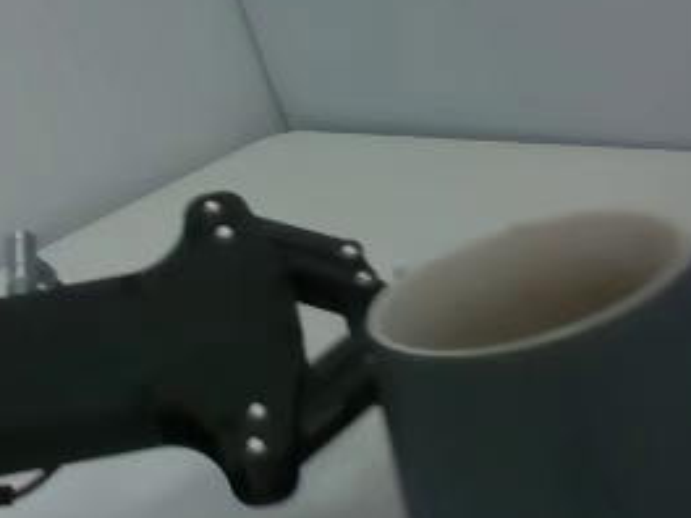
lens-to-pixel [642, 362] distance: 360 millimeters
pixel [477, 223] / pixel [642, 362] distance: 354 millimeters
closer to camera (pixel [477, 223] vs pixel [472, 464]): pixel [472, 464]
